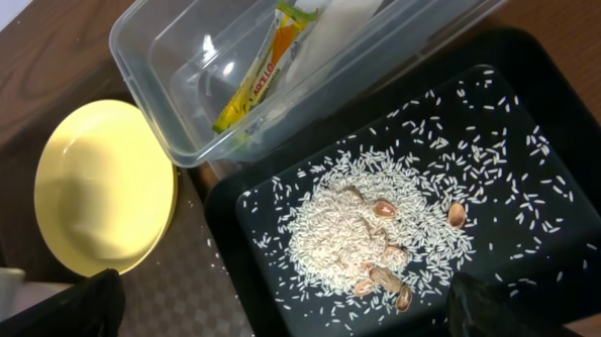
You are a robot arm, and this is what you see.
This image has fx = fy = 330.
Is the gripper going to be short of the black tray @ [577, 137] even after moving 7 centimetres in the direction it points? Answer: yep
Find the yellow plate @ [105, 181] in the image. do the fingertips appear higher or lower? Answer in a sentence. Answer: In the image, the fingertips appear lower than the yellow plate @ [105, 181].
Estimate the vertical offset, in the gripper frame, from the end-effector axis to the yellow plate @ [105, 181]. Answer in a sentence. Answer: The TCP, moving up or down in the tool frame to center on the yellow plate @ [105, 181], needs to go 7.8 centimetres down.
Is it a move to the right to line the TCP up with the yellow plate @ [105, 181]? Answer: nope
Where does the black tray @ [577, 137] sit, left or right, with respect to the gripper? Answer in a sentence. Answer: With respect to the fingers, the black tray @ [577, 137] is located on the right.
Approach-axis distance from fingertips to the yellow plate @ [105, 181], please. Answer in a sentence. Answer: The approach depth from the fingertips to the yellow plate @ [105, 181] is about 25.1 centimetres.
